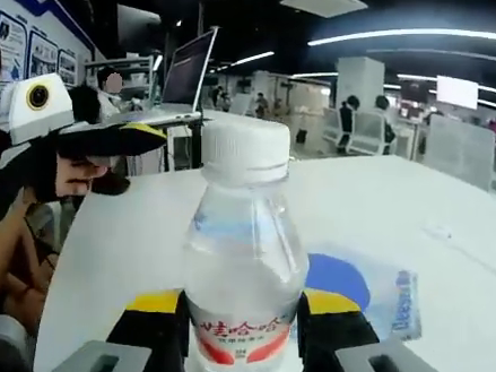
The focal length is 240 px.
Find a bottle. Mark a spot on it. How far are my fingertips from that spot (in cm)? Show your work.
Where the fingertips would meet: at (257, 282), depth ~ 12.8 cm
Bottle: at (245, 257), depth ~ 7.9 cm
Forward = object depth - fingertip depth = 7.9 - 12.8 = -4.9 cm
Right of the fingertips ~ -0.9 cm
Down from the fingertips ~ -3.1 cm
Straight-line distance = sqrt(forward**2 + right**2 + down**2) = sqrt((-4.9)**2 + (-0.9)**2 + (-3.1)**2) = 5.9 cm
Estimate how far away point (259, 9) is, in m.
3.345
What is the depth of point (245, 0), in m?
3.035
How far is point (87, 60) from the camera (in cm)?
363.5
